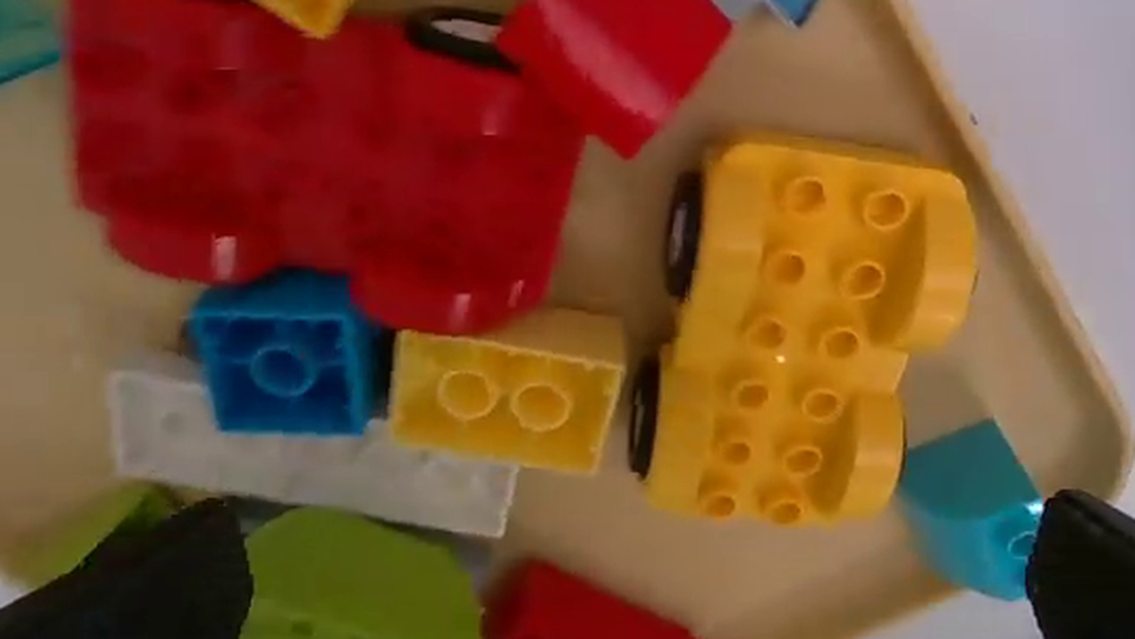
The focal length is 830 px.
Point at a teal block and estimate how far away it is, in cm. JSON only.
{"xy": [969, 509], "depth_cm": 20.5}
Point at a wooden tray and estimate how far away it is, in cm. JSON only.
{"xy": [853, 47], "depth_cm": 17.6}
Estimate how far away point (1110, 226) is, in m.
0.200
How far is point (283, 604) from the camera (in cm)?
18.4
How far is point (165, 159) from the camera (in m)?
0.163
